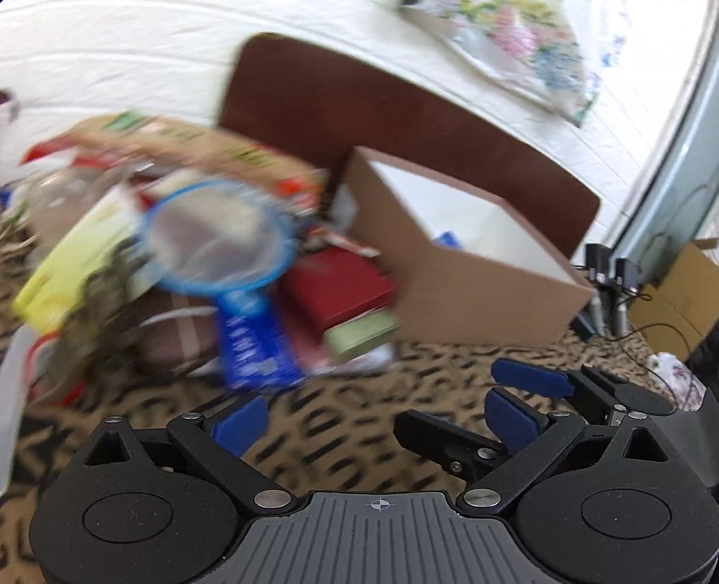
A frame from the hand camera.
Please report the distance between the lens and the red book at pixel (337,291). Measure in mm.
Looks like 289 millimeters.
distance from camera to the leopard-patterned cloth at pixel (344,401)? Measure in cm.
Estimated at 28.0 centimeters.
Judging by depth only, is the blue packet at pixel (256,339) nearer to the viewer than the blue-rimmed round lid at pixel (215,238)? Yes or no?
No
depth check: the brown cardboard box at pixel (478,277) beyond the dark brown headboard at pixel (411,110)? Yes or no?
No
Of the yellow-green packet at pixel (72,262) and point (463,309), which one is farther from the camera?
Point (463,309) is more distant.
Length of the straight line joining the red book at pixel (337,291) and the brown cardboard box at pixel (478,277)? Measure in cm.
Straight line: 14.0 centimeters.
